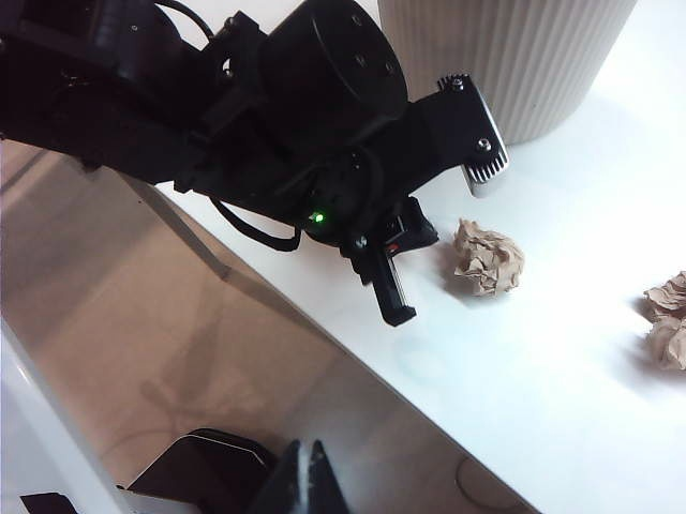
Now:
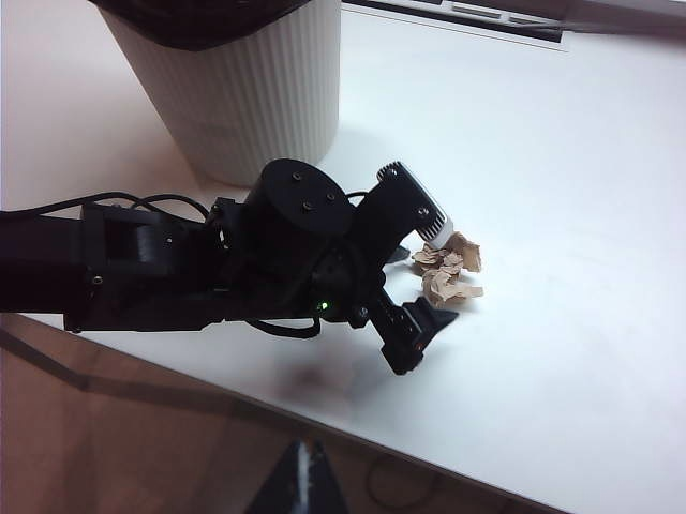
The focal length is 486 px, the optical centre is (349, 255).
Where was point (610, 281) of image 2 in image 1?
out of view
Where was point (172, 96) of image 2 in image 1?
[408, 17]
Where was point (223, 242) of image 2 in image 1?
moved
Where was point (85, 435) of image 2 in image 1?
[214, 319]
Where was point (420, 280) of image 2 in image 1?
[642, 323]
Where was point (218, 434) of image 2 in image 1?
[327, 362]
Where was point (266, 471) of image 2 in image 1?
[361, 415]
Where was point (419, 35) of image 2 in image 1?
out of view
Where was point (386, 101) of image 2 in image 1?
[657, 72]
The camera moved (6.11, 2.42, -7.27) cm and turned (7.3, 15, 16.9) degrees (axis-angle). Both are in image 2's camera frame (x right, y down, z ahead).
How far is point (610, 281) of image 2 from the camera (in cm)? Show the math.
Same point in image 1: out of view, so can't triangulate
Estimated depth ~ 47.3 cm
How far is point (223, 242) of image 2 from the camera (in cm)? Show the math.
Same point in image 1: it moved, so can't triangulate
Estimated depth ~ 27.7 cm
